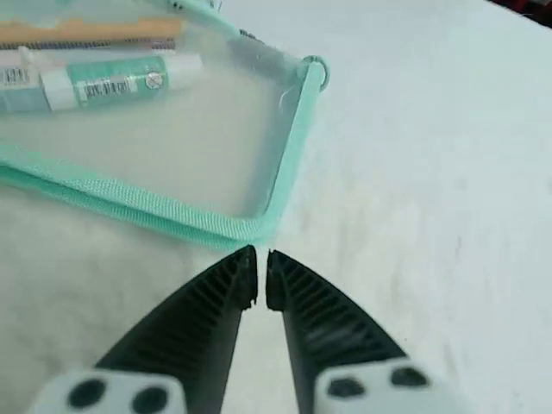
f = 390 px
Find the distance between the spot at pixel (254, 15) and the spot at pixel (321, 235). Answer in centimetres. Around 21.2 cm, point to point.
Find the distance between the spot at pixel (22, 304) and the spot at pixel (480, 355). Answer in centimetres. Around 23.8 cm, point to point.
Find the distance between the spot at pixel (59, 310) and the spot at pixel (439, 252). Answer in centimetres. Around 21.8 cm, point to point.
